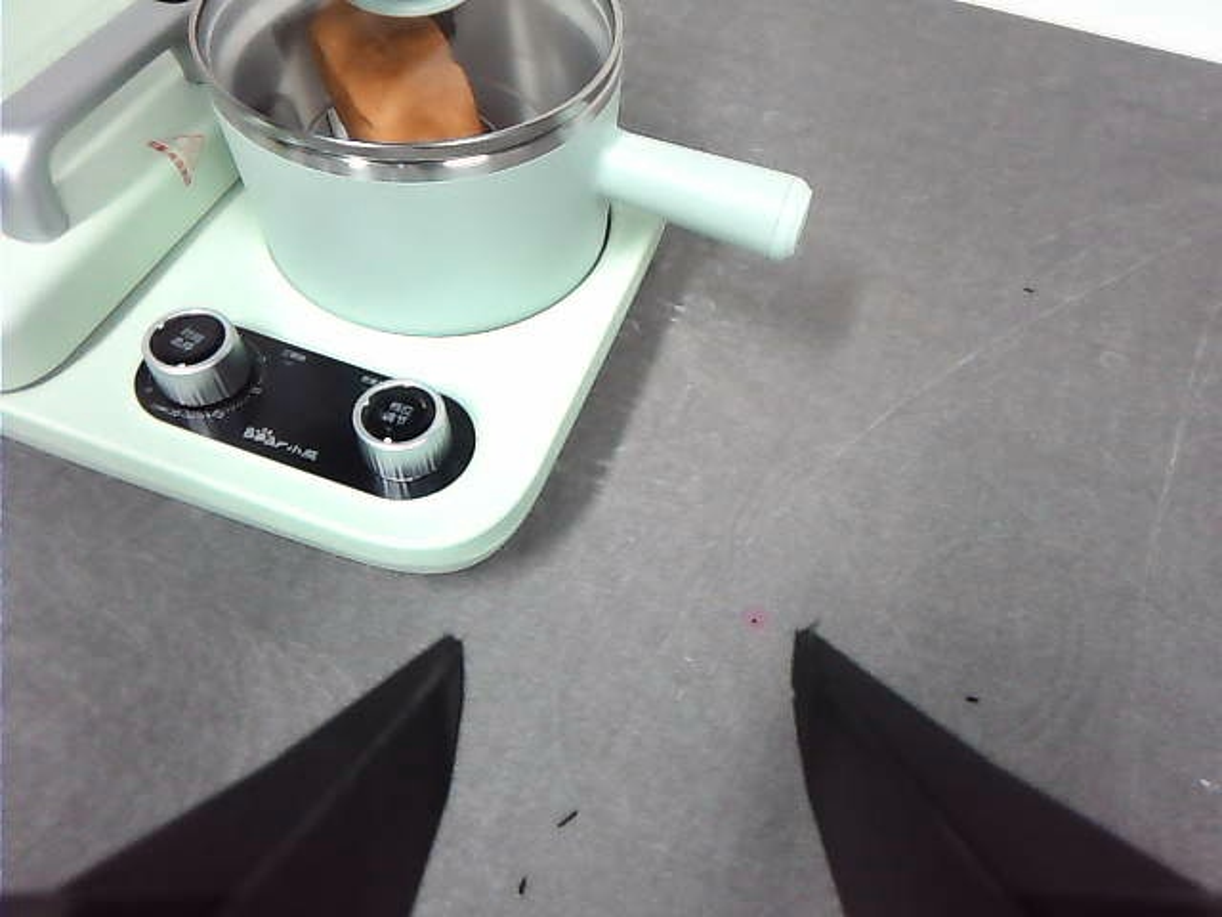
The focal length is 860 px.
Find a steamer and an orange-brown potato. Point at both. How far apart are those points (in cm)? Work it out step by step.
Steamer: at (430, 218), depth: about 30.4 cm
Orange-brown potato: at (392, 79), depth: about 32.2 cm
Difference across the image: about 5.9 cm
Depth difference = 32.2 - 30.4 = 1.8 cm
Distance = sqrt(difference across the image^2 + depth difference^2) = sqrt(5.9^2 + 1.8^2) = 6.2 cm
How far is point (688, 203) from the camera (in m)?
0.334
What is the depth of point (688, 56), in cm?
58.1
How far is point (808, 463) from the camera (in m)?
0.404
